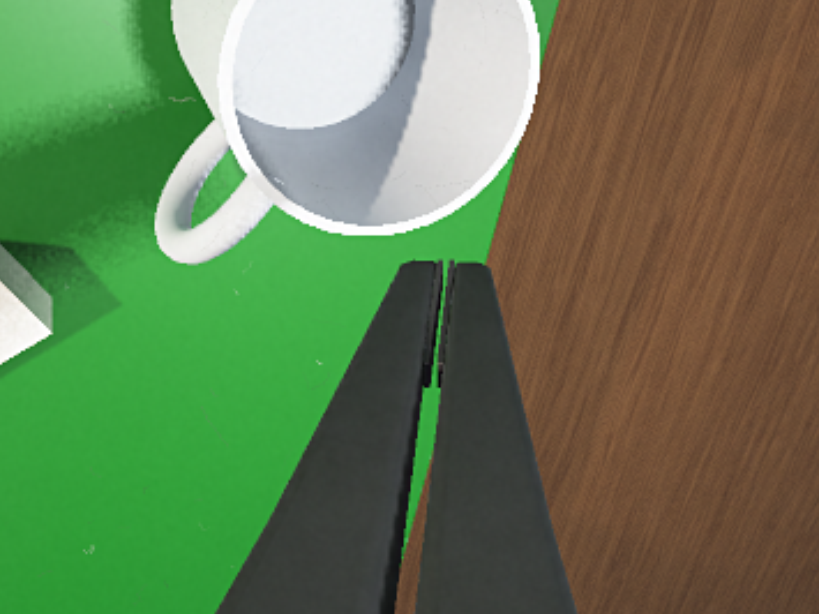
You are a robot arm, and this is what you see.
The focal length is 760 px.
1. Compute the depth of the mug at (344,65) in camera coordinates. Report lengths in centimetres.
~27.5 cm
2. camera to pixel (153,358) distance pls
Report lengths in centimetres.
~28.9 cm
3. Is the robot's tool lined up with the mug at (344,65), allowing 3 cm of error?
No
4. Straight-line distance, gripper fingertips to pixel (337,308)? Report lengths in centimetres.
~19.0 cm
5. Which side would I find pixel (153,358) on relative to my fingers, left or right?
Left
